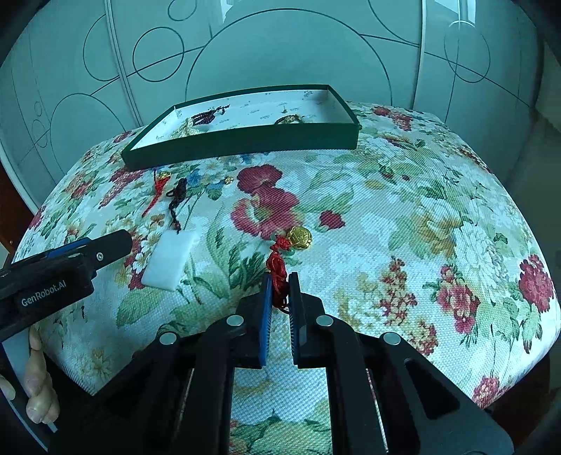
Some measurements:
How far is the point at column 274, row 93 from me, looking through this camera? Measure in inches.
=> about 14.6 in
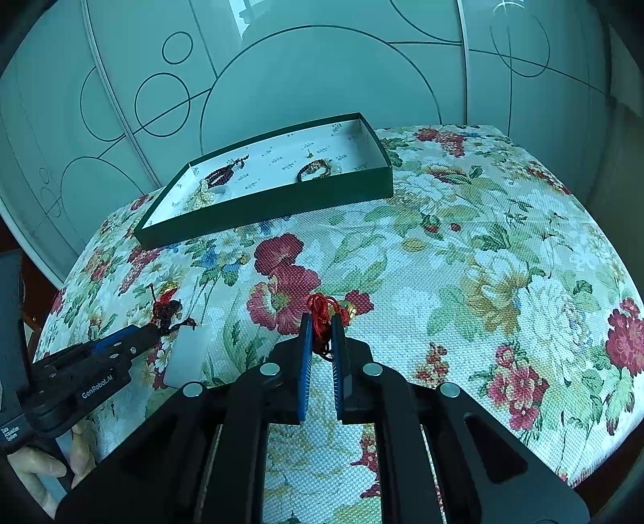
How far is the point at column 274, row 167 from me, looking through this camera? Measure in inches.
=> about 13.8 in
